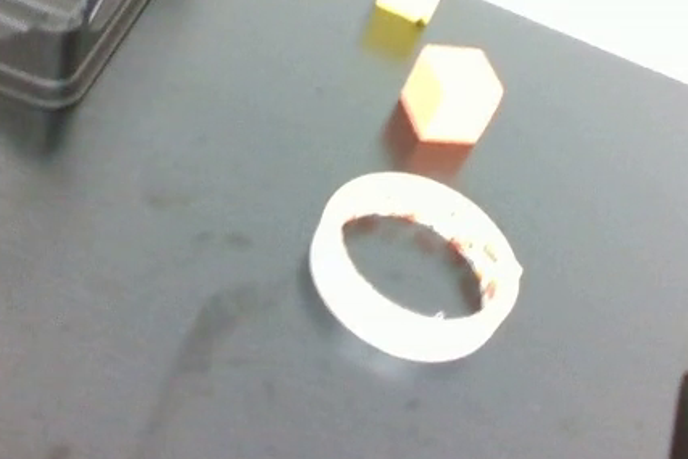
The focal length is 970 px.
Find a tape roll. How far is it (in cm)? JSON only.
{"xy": [403, 334], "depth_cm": 41.9}
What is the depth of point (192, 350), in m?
0.388
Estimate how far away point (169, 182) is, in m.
0.447
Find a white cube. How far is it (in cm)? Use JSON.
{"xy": [453, 89], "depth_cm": 52.5}
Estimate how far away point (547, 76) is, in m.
0.635
